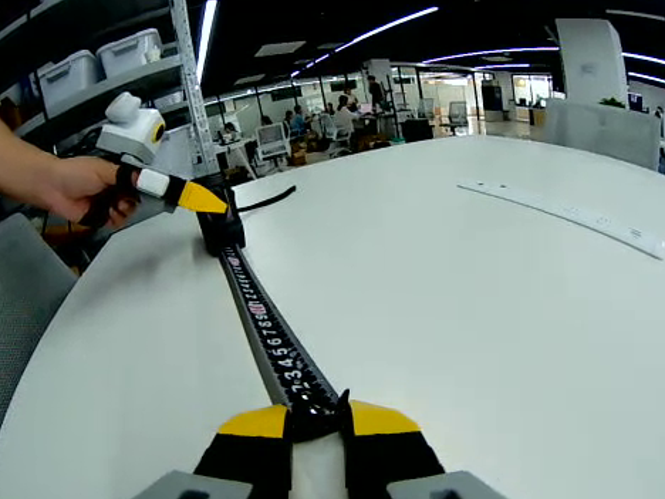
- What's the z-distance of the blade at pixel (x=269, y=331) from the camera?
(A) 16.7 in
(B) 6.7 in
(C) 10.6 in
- B
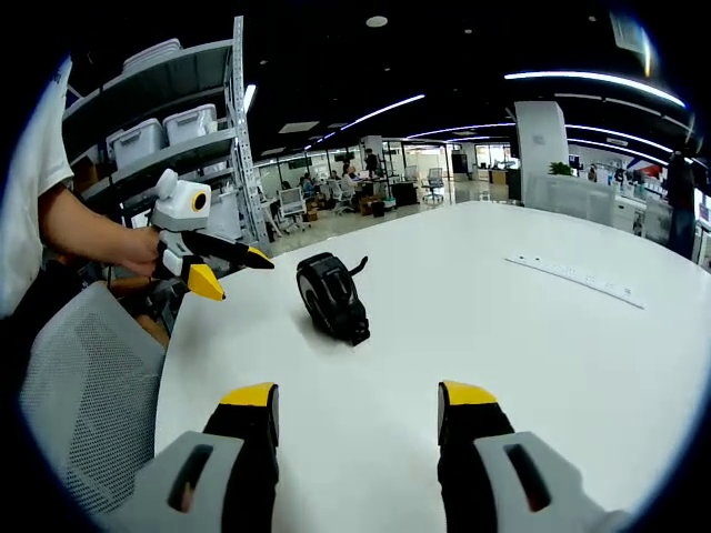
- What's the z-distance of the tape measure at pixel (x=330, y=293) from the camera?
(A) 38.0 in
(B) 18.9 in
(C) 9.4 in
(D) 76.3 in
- C
